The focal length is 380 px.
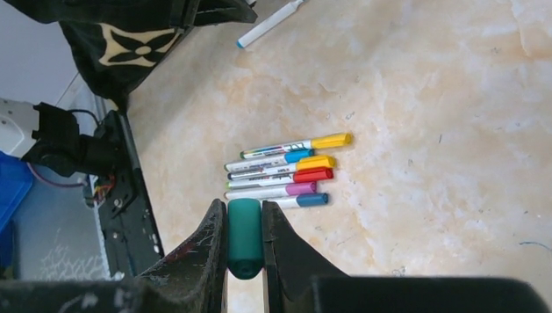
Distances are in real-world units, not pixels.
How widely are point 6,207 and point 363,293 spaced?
40.36 inches

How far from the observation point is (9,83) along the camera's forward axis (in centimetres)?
77.4

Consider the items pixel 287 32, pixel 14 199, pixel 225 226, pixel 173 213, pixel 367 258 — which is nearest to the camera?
pixel 225 226

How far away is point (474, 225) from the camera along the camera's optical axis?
0.295m

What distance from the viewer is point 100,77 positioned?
639 millimetres

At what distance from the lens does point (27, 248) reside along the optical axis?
775 mm

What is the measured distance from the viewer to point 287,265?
0.274 ft

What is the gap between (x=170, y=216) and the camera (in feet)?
1.706

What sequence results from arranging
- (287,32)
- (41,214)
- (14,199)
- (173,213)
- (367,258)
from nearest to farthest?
(367,258), (287,32), (173,213), (41,214), (14,199)

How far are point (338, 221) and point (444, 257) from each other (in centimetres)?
9.8

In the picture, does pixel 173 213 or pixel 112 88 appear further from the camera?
pixel 112 88

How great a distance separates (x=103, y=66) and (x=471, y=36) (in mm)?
535

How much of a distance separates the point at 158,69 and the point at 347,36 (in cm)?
35.0

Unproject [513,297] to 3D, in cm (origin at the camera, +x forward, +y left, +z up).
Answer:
(3.7, -2.3, -1.3)

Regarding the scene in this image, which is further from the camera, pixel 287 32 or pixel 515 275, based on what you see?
pixel 287 32

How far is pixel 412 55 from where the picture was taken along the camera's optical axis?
1.172 ft

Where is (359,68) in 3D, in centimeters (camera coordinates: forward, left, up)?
(38.9, -8.4, 9.0)

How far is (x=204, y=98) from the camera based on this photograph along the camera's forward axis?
533 mm

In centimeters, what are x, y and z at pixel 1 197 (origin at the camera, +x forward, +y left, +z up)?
(81.3, 61.1, -9.1)

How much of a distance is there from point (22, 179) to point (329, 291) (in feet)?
3.159

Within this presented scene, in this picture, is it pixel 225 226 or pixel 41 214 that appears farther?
pixel 41 214

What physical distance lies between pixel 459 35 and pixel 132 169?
1.589 ft

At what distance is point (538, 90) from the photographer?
0.949 ft
